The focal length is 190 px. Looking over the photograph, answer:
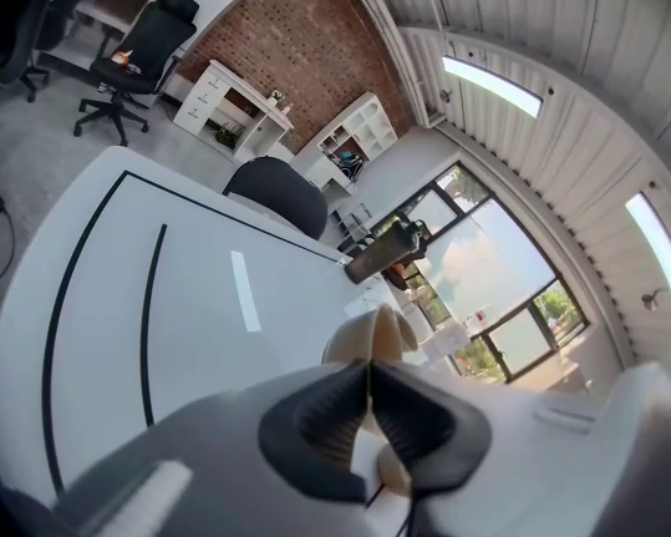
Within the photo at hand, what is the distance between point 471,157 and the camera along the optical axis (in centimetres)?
231.8

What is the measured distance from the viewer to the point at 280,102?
2049 millimetres

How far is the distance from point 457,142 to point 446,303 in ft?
9.080

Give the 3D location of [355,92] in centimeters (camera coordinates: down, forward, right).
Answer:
(-266.5, 219.5, 19.9)

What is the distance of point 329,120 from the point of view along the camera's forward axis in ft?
8.172

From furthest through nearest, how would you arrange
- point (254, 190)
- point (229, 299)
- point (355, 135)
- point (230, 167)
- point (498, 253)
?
point (355, 135), point (498, 253), point (230, 167), point (254, 190), point (229, 299)

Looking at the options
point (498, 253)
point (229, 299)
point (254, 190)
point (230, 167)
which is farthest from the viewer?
point (498, 253)

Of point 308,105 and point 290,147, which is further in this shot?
point 290,147

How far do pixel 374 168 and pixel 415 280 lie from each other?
2.268 meters

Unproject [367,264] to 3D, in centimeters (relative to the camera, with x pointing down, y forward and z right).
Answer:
(-0.9, 46.0, 8.0)

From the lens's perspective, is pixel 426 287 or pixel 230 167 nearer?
pixel 230 167

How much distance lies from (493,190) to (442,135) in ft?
4.609

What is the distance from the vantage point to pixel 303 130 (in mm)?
2513

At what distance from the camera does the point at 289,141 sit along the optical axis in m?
2.601

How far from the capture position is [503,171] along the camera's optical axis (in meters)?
1.918

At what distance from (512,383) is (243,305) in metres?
3.378

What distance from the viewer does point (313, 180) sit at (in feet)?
8.726

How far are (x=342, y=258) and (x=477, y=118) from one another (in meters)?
3.183

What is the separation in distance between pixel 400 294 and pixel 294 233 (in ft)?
8.505

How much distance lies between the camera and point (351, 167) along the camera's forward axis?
276.5cm

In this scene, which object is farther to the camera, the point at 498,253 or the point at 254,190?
the point at 498,253

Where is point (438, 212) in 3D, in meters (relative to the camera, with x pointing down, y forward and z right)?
(-0.993, 2.867, 1.783)

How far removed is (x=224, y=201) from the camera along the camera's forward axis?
0.289 m
